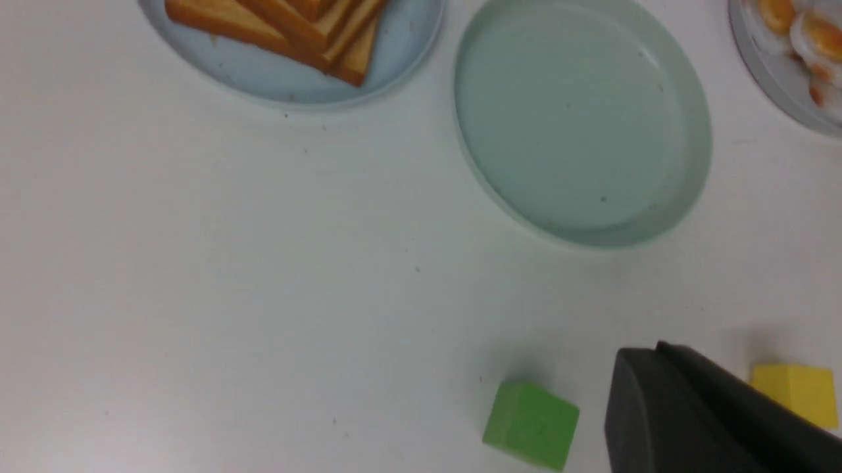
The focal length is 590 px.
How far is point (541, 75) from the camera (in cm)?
40.6
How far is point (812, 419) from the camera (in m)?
0.352
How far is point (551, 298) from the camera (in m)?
0.367
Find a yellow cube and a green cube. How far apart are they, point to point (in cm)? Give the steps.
Yellow cube: pixel (798, 391), depth ≈ 35.5 cm
Green cube: pixel (531, 426), depth ≈ 30.6 cm
Gap across the image ≈ 16.8 cm
Depth gap = 35.5 - 30.6 = 4.9 cm
Distance = √(gap across the image² + depth gap²) = √(16.8² + 4.9²) = 17.5 cm
